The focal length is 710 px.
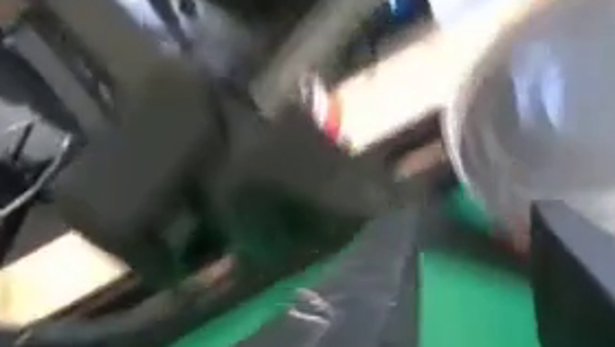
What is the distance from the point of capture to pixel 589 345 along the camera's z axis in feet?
0.260

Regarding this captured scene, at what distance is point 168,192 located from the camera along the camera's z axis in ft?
0.535

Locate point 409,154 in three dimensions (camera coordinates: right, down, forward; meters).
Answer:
(0.084, -0.015, 0.573)

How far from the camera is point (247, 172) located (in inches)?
6.38

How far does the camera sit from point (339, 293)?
75 mm

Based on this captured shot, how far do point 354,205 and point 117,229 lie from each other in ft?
0.171

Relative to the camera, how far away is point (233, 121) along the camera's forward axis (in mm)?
167

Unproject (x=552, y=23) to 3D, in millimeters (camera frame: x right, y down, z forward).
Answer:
(66, -40, 182)

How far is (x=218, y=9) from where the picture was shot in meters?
0.200

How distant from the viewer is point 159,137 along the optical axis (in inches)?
6.61

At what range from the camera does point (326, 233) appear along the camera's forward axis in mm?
173

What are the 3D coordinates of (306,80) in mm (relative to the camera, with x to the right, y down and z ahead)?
(0, -24, 180)

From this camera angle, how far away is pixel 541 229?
96 mm
